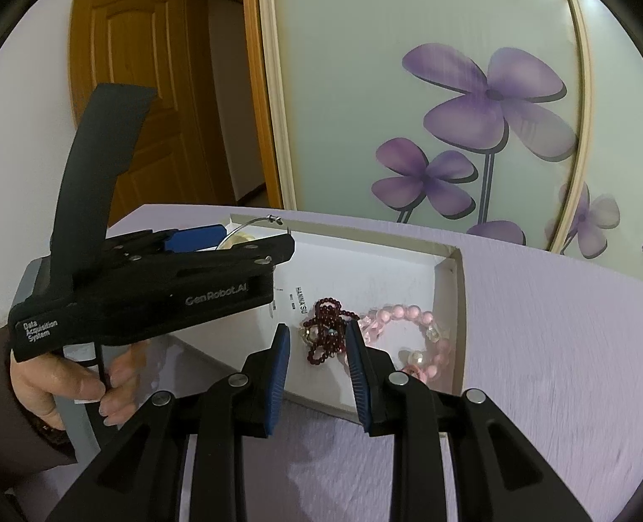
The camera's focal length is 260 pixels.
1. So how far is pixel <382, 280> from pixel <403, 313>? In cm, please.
5.2 centimeters
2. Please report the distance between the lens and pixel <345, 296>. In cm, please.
23.7 centimeters
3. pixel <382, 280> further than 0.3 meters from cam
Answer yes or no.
no
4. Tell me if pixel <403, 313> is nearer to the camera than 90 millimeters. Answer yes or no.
no
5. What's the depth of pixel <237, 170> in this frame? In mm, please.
2036 millimeters
